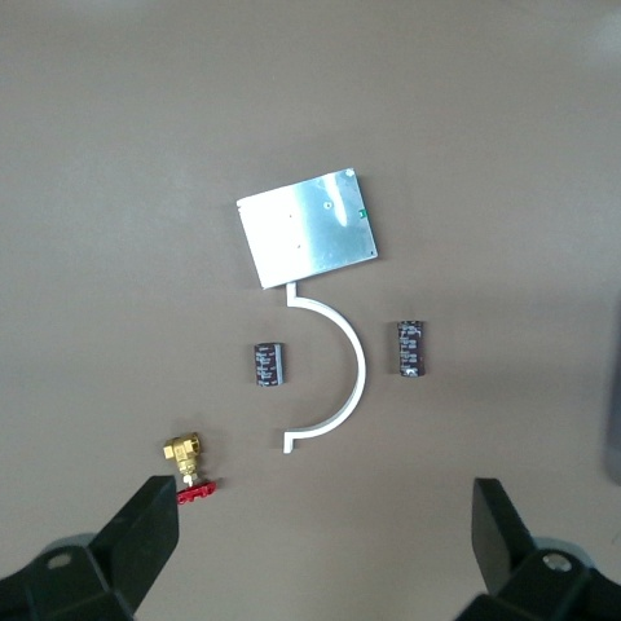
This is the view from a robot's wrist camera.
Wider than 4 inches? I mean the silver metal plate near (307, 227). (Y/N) Y.
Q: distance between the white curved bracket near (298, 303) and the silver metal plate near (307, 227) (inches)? 3.4 inches.
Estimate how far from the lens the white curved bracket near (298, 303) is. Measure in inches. 22.1 inches.
